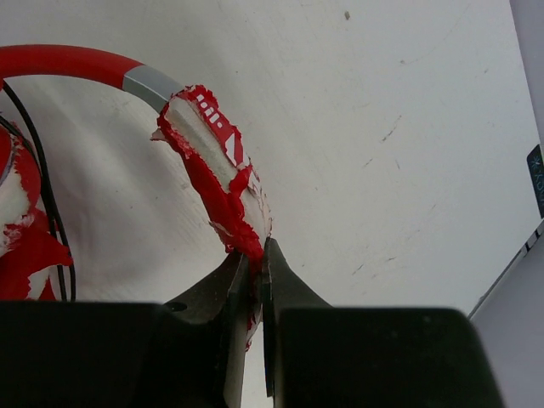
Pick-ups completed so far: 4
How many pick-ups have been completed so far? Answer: 4 pick-ups
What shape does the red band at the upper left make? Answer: A curved arc
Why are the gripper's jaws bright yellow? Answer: They aren't; they're black.
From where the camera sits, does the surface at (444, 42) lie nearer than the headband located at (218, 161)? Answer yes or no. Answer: No.
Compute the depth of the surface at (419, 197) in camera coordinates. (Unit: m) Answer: Approximately 0.351m.
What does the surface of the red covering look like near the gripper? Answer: It is torn and peeling, with ragged edges and whitish material showing underneath.
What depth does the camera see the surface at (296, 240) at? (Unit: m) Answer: Approximately 0.289m.
